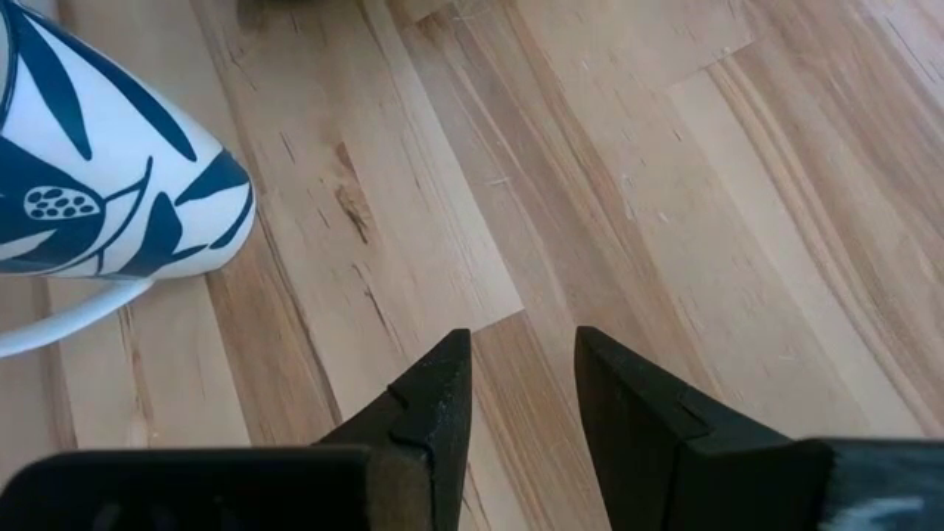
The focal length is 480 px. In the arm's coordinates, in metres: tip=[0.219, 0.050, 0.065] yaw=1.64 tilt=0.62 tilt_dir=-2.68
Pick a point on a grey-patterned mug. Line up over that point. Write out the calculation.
Grey-patterned mug: at (129, 201)
Where the gripper would land: (562, 355)
Error right in the image ≈ -0.131 m
Error up in the image ≈ 0.049 m
Image right, in the arm's axes = (cos(yaw), sin(yaw)) = (cos(1.64), sin(1.64)) = (-0.069, 0.998)
Image up, in the arm's axes = (-sin(yaw), cos(yaw)) = (-0.998, -0.069)
Move = error right · image right + error up · image up = -0.131 · (-0.069, 0.998) + 0.049 · (-0.998, -0.069) = (-0.040, -0.134) m
New position = tip + move = (0.219, 0.050) + (-0.040, -0.134) = (0.179, -0.084) m
Distance to move = √((-0.040)² + (-0.134)²) = 0.140 m
Lined up before moving (within 0.02 m)? 0.140 ≥ 0.02, so no
